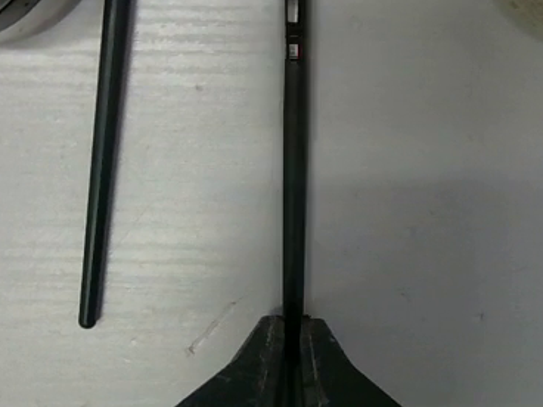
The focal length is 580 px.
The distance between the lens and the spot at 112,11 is 0.129 metres.
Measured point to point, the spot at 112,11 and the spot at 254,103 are 0.036 metres apart.
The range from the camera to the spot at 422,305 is 0.143 metres.
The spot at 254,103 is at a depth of 0.134 metres.
